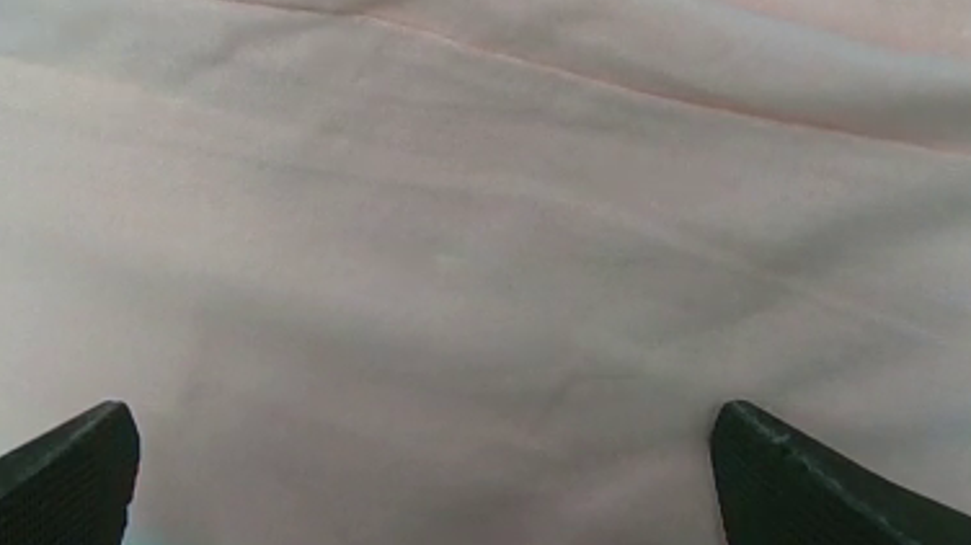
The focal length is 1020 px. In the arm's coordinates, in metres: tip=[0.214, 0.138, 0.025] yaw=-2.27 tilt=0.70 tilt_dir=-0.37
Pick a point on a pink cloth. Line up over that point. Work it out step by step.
Pink cloth: at (422, 220)
Spot straight below the gripper: (443, 402)
Offset right in the picture ≈ -0.004 m
Offset up in the picture ≈ 0.028 m
Picture right, in the arm's axes = (cos(yaw), sin(yaw)) = (cos(-2.27), sin(-2.27)) = (-0.644, -0.765)
Picture up, in the arm's axes = (-sin(yaw), cos(yaw)) = (0.765, -0.644)
Move = offset right · picture right + offset up · picture up = -0.004 · (-0.644, -0.765) + 0.028 · (0.765, -0.644) = (0.024, -0.015) m
Goal = tip + move = (0.214, 0.138) + (0.024, -0.015) = (0.238, 0.123) m
Distance to move = √(0.024² + (-0.015)²) = 0.028 m
Lined up before moving (within 0.02 m)? 0.028 ≥ 0.02, so no
